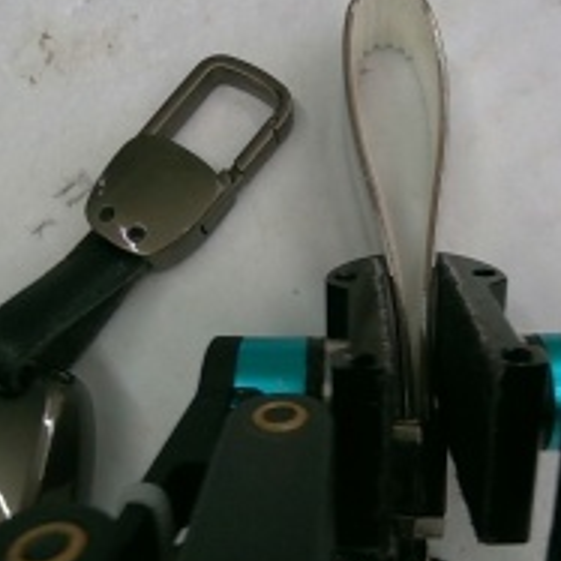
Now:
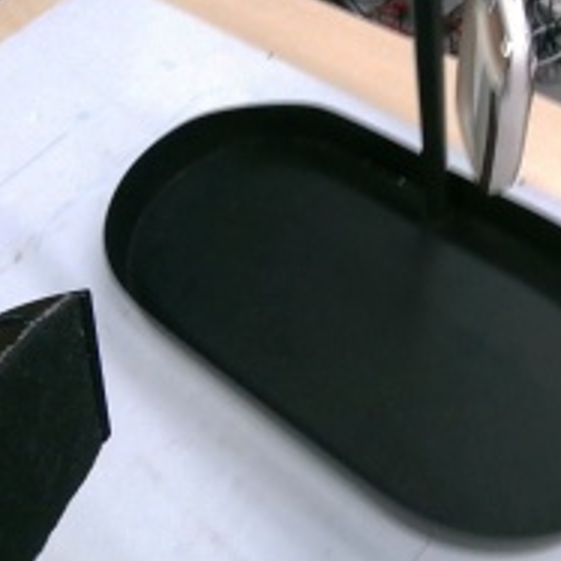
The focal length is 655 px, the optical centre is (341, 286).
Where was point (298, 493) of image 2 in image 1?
out of view
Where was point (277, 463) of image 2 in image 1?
out of view
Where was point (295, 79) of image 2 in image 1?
out of view
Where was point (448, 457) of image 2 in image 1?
out of view
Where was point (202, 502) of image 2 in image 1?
out of view
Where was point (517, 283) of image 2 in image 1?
out of view
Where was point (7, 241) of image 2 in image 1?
out of view
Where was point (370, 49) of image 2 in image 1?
out of view
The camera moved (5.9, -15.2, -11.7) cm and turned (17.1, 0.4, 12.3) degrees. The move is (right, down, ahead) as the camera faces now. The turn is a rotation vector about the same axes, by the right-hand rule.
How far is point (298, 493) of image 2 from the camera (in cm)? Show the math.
Same point in image 1: out of view, so can't triangulate
Depth by eye ~ 28.3 cm
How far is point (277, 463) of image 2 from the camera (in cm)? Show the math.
Same point in image 1: out of view, so can't triangulate
Depth by eye ~ 29.1 cm
